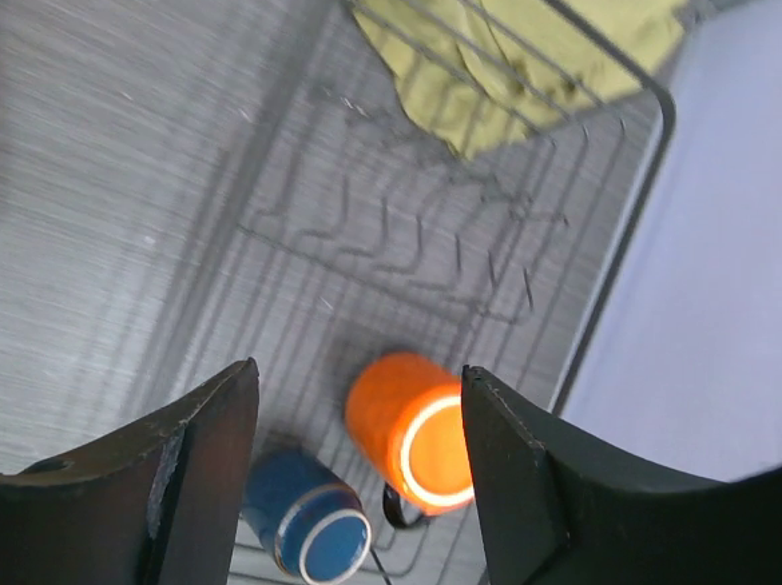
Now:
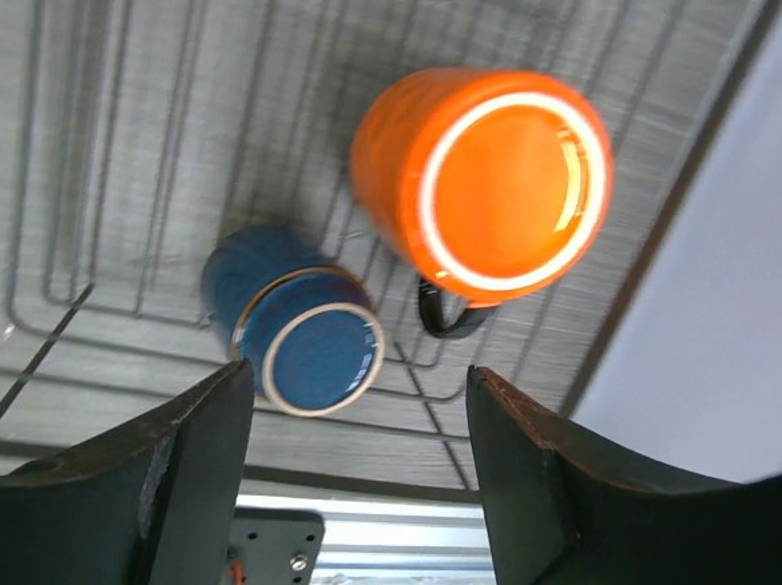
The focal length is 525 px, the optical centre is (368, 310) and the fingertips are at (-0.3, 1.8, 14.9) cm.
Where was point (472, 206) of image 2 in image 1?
[429, 452]
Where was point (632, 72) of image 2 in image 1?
[522, 352]
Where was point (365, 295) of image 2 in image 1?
[359, 500]
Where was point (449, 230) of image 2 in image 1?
[415, 464]
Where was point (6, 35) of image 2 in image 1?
[142, 321]
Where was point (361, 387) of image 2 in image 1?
[357, 567]
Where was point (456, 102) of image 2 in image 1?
[431, 393]
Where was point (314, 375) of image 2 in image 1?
[329, 558]
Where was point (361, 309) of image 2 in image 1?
[361, 514]
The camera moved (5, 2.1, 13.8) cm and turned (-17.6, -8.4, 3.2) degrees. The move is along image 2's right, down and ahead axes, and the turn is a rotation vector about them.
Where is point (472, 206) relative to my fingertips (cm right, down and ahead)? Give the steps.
Match in image 1: (429, 452)
Lens distortion: small
Without the rotation = (429, 452) rotated by (17.6, 8.4, -3.2) degrees = (509, 283)
Shift in y = 283 - 206 = 77 px
Pixels from centre = 283 - 310 = -27 px
Depth = (focal length * move down - pixels from centre * move ahead) / shift = (525 * 2.1 - (-27) * 13.8) / 77 = (1102.5 - (-372.6)) / 77 = 1475.1 / 77 = 19.2 cm
Right of the camera = (x - centre x) * depth / focal length = (472 - 368) * 19.2 / 525 = 3.8 cm
Down from the camera = (y - centre y) * depth / focal length = (206 - 310) * 19.2 / 525 = -3.8 cm
From the fingertips = (right, down, depth) - fingertips = (3.8, -3.8, 19.2) - (-0.3, 1.8, 14.9) = (4.1, -5.6, 4.3) cm
Would closing now pinch that exact spot? no
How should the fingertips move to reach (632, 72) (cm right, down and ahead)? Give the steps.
Match in image 1: (522, 352)
Lens distortion: small
Without the rotation = (522, 352) rotated by (17.6, 8.4, -3.2) degrees = (614, 174)
Shift in y = 174 - 72 = 102 px
Pixels from centre = 174 - 310 = -136 px
Depth = (focal length * move down - pixels from centre * move ahead) / shift = (525 * 2.1 - (-136) * 13.8) / 102 = (1102.5 - (-1876.8)) / 102 = 2979.3 / 102 = 29.2 cm
Right of the camera ~ 14.9 cm
Down from the camera ~ -13.4 cm
From the fingertips = (right, down, depth) - fingertips = (14.9, -13.4, 29.2) - (-0.3, 1.8, 14.9) = (15.2, -15.2, 14.3) cm
Would closing now pinch that exact spot? no
